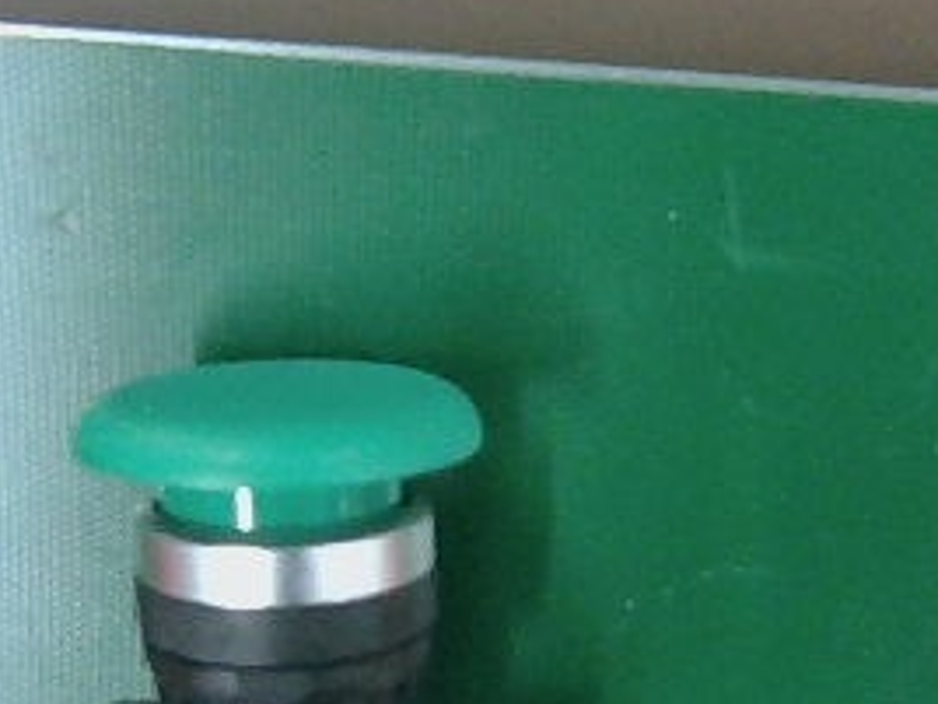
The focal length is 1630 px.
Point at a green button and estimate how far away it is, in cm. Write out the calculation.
Pixel: (243, 446)
Endpoints: (78, 448), (477, 448)
Apparent size = 477 - 78 = 399 px
Real size ≈ 3.8 cm
Depth = focal length × real size / apparent size = 1630 × 3.8 / 399 = 15.5 cm
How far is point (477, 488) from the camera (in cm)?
17.3
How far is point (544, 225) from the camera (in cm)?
16.7
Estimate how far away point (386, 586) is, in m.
0.153
